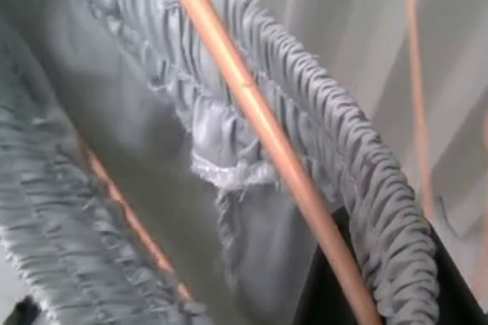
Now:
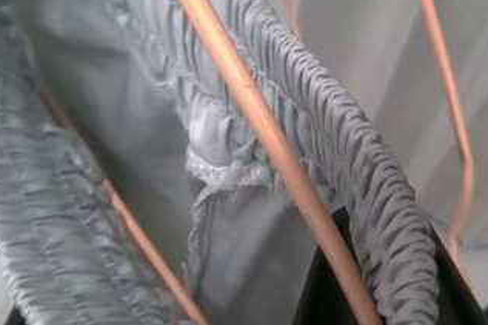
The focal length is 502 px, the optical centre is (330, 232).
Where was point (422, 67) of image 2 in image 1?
out of view
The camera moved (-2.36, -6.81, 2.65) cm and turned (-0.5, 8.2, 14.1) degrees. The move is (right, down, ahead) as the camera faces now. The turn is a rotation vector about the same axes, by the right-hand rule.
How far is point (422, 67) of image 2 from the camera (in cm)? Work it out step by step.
Same point in image 1: out of view, so can't triangulate
Depth: about 96.6 cm
